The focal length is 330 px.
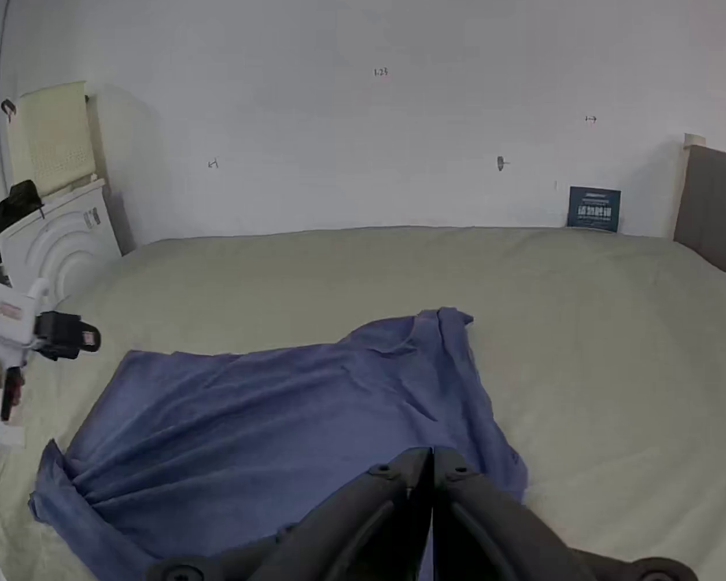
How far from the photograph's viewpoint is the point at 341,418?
34.1 centimetres

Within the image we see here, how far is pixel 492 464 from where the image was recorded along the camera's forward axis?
256mm

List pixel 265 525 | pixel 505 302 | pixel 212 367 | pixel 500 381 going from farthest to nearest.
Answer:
pixel 505 302 → pixel 212 367 → pixel 500 381 → pixel 265 525

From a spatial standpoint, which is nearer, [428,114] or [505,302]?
[505,302]

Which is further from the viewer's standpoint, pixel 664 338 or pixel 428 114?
pixel 428 114

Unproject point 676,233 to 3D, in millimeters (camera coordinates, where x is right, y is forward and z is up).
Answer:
(917, 660, 191)

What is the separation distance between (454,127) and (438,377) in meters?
0.758

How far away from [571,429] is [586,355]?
0.135 m

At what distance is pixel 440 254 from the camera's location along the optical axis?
73.3 cm

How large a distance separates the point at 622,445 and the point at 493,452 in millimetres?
150

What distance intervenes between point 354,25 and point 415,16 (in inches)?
6.85

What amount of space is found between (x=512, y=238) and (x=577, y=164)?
1.131 ft

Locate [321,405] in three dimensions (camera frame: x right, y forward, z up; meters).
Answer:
(-0.050, 0.360, -0.129)

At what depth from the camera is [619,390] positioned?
30.1 centimetres

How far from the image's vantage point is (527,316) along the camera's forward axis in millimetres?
467

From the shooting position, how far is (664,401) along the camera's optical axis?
0.858 ft

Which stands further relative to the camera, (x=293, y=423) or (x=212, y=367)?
(x=212, y=367)

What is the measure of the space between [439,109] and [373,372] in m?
0.778

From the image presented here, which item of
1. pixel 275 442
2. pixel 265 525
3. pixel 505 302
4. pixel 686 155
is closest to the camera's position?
pixel 265 525

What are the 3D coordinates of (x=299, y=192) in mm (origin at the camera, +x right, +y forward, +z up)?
(-217, 1059, 320)

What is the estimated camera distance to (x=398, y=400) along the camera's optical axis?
13.67 inches

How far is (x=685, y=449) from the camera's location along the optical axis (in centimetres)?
20.2

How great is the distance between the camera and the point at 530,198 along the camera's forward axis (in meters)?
0.873
